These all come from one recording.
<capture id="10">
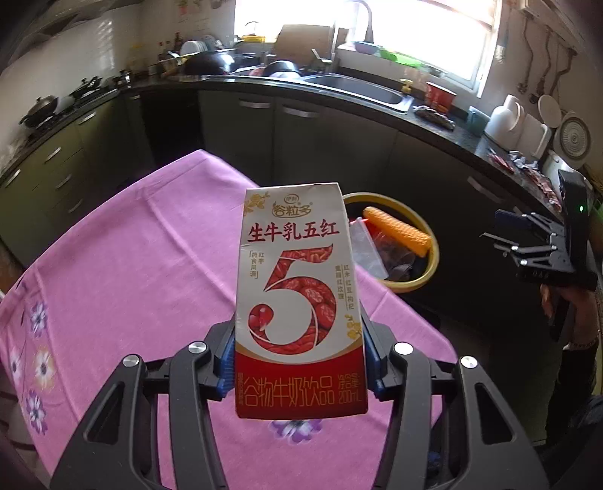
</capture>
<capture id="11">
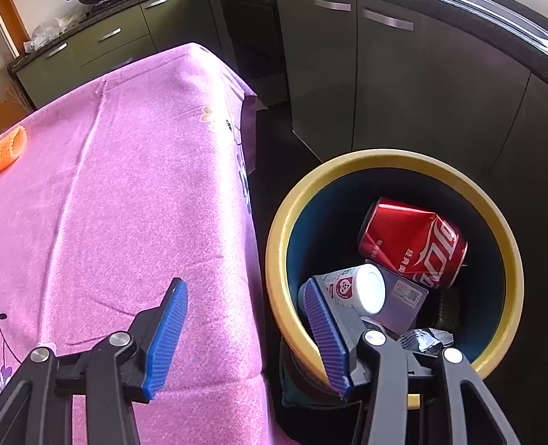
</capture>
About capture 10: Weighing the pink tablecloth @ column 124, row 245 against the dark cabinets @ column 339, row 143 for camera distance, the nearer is the pink tablecloth.
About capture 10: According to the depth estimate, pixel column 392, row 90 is 78.9 centimetres from the camera.
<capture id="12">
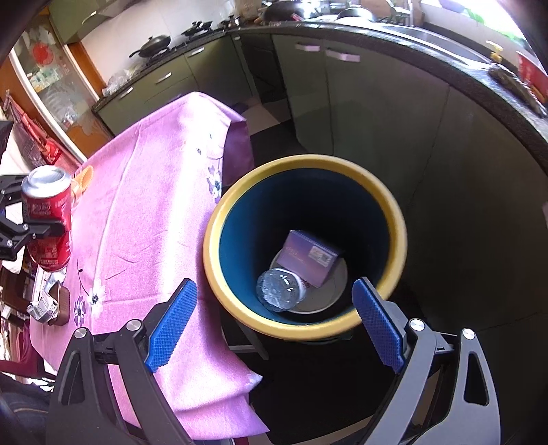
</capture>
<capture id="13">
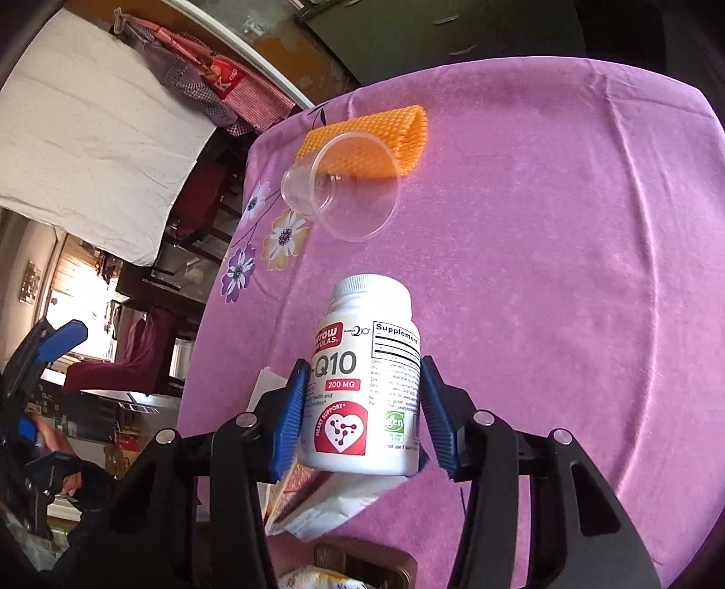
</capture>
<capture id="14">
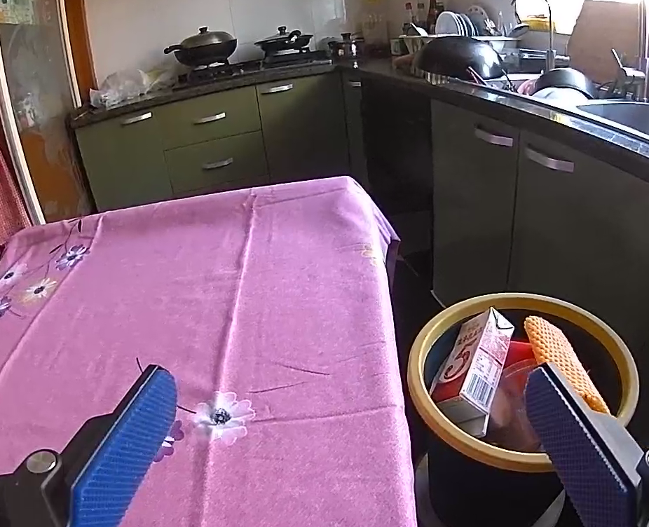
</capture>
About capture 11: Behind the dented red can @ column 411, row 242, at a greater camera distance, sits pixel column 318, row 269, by 4.3 centimetres.
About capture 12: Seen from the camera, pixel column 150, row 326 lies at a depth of 6.9 centimetres.
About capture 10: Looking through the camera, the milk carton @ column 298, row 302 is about 9.2 centimetres away.
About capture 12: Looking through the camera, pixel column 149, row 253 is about 19.8 centimetres away.
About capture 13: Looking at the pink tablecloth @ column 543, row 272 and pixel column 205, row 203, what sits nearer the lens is the pink tablecloth @ column 543, row 272.
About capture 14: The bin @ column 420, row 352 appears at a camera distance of 40.9 centimetres.
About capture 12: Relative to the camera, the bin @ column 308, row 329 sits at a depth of 17.1 centimetres.
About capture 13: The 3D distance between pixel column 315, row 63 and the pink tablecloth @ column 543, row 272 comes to 151.4 centimetres.
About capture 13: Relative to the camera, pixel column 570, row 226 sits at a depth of 12.4 centimetres.
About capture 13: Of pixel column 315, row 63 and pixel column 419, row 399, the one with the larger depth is pixel column 315, row 63.
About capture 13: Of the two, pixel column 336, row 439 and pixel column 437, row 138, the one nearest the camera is pixel column 336, row 439.
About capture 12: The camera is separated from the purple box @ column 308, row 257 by 28.5 centimetres.
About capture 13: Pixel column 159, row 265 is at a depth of 237.0 centimetres.
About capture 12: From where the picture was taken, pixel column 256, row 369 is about 68.6 centimetres away.
